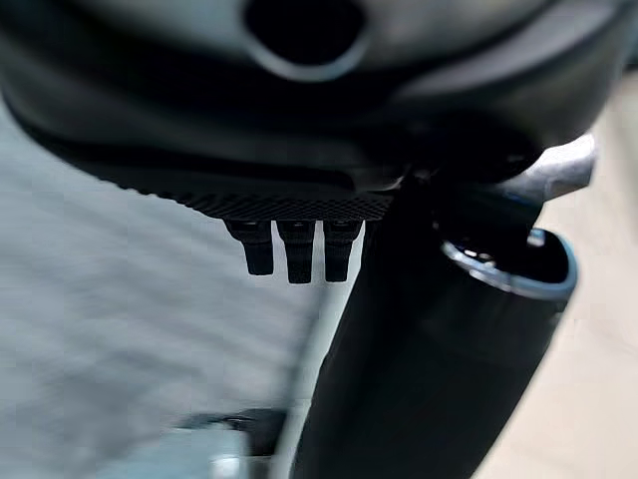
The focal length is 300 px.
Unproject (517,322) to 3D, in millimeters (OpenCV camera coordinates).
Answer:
(37, 14, 60)

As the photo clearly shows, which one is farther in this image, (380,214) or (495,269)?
(380,214)

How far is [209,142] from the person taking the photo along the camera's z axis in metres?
0.056

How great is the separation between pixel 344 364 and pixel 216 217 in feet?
0.187

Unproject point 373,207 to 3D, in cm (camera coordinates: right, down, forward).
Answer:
(1.0, -1.2, 7.9)

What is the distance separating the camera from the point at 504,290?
5.9 centimetres

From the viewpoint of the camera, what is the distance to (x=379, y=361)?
2.92 inches

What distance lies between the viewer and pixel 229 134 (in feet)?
0.181

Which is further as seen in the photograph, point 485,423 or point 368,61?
point 485,423

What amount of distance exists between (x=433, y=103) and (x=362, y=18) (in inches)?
0.65

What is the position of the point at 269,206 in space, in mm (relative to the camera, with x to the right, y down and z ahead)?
(-17, -12, 80)

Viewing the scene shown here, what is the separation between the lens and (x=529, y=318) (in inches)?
2.38

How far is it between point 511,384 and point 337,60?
7.3 cm

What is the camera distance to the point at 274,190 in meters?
0.070

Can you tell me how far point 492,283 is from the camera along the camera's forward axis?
0.192 feet

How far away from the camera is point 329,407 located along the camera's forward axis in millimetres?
90

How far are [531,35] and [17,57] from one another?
7.4cm

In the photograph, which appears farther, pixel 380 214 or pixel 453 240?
pixel 380 214

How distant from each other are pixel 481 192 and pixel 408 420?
5.7 cm

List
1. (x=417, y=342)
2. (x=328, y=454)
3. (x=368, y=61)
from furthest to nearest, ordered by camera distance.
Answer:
1. (x=328, y=454)
2. (x=417, y=342)
3. (x=368, y=61)

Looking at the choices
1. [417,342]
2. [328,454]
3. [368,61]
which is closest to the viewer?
[368,61]

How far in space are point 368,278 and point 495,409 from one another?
0.042 m

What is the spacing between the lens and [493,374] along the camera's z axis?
0.214ft
